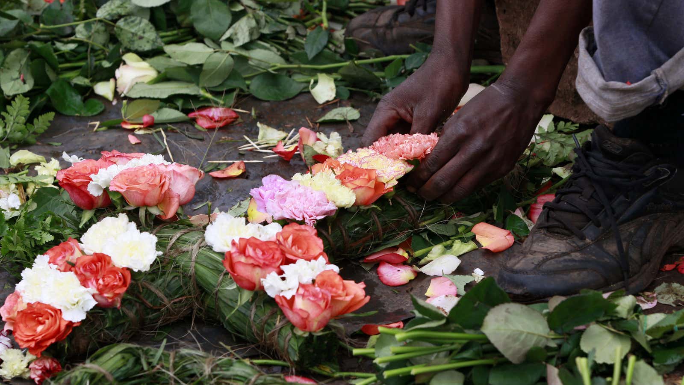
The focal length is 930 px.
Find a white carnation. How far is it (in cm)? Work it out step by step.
Pixel: (55, 290)
Endpoints: (22, 271), (91, 308)
Size in the image = sqrt((91 - 22)^2 + (308 - 271)^2) = 78 px
Physical size ≈ 6.1 cm
Depth = focal length * physical size / size in the image = 930 * 6.1 / 78 = 72.7 cm
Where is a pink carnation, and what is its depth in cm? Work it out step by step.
Pixel: (291, 201)
Endpoints: (249, 191), (334, 211)
Size in the image = sqrt((334 - 249)^2 + (211 - 191)^2) = 87 px
Physical size ≈ 7.8 cm
Depth = focal length * physical size / size in the image = 930 * 7.8 / 87 = 83.4 cm
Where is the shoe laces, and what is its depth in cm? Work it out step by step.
Pixel: (598, 189)
Endpoints: (566, 233), (622, 161)
Size in the image = sqrt((622 - 566)^2 + (233 - 161)^2) = 91 px
Physical size ≈ 8.3 cm
Depth = focal length * physical size / size in the image = 930 * 8.3 / 91 = 84.8 cm
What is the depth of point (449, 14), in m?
0.995
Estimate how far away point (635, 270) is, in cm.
83.4
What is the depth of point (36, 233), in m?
0.837
